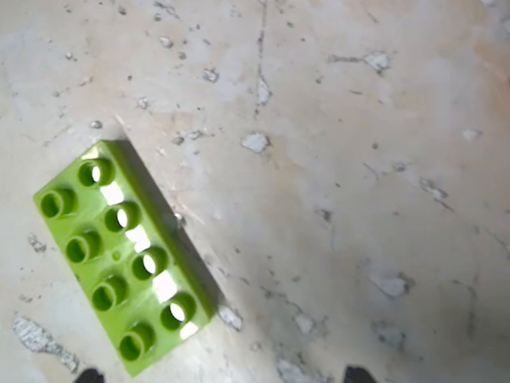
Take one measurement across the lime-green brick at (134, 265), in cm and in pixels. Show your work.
Physical span ~ 6.1 cm
Edge pixels: (74, 161), (179, 343)
Span in pixels = sqrt((179 - 74)**2 + (343 - 161)**2) = 210 px
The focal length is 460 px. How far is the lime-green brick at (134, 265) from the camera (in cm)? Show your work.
Distance from the camera = focal length * physical span / span in pixels = 460 * 6.1 / 210 = 13.4 cm
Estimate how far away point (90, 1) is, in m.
0.161
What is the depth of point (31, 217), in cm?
16.2
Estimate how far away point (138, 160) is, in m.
0.154
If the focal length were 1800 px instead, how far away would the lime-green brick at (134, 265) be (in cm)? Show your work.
Distance from the camera = focal length * physical span / span in pixels = 1800 * 6.1 / 210 = 52.3 cm
